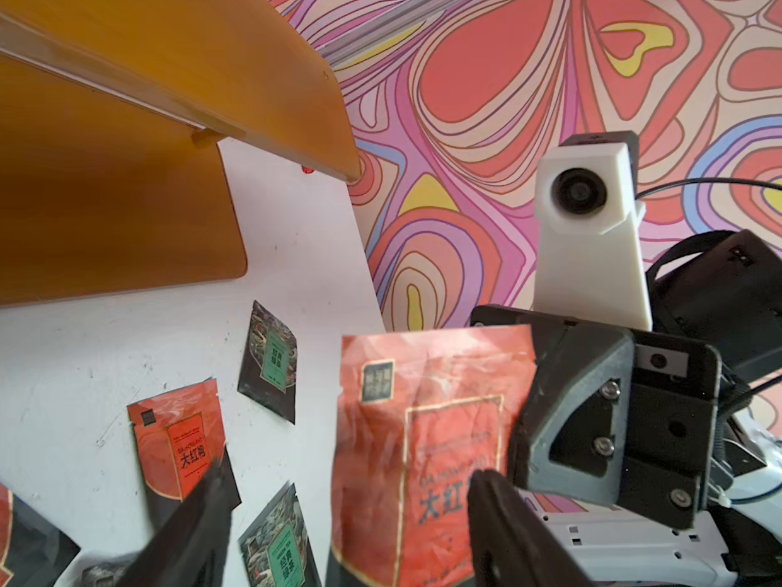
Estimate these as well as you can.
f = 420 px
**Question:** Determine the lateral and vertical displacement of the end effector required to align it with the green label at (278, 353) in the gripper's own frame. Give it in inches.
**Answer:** 2.7 left / 7.0 down

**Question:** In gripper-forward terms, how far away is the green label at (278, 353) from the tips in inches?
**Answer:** 10.4

